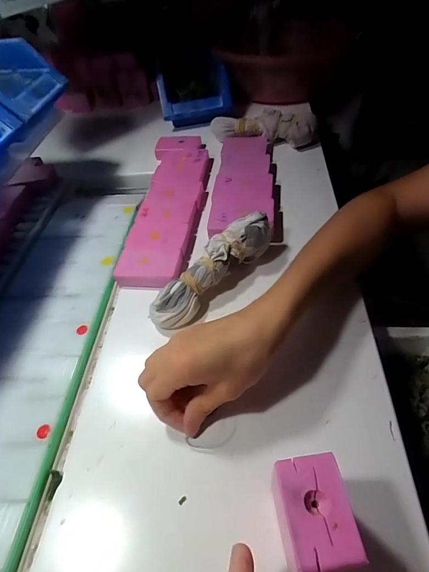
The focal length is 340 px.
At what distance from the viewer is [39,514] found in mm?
243

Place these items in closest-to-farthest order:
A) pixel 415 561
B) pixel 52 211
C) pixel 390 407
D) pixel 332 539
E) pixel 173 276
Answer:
1. pixel 332 539
2. pixel 415 561
3. pixel 390 407
4. pixel 173 276
5. pixel 52 211

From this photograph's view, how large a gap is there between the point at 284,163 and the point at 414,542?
45.4 cm

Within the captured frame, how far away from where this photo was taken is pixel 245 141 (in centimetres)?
53.0

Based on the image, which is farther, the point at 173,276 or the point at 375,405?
the point at 173,276

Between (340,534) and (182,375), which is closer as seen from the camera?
(340,534)

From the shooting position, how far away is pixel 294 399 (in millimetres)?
277

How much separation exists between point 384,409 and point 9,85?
548 millimetres

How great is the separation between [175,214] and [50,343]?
0.208 metres

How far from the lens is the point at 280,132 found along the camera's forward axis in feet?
1.700

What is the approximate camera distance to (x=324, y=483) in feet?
0.586

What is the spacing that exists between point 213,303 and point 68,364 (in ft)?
0.485

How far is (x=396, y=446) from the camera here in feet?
0.813

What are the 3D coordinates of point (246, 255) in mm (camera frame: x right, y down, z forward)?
(34, -32, 356)

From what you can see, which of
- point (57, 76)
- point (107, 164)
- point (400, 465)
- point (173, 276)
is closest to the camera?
point (400, 465)

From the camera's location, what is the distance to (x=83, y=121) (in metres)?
0.668

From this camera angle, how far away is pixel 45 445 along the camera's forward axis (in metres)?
0.264

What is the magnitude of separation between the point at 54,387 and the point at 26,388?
0.084 feet

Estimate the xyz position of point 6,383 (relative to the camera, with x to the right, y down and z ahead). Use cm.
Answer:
(-18.5, 8.7, 30.2)

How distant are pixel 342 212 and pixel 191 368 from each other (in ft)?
0.712

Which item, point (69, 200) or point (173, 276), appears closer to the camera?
point (173, 276)

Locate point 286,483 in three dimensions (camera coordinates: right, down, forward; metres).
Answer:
(0.039, 0.106, 0.182)

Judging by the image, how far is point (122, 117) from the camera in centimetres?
70.6
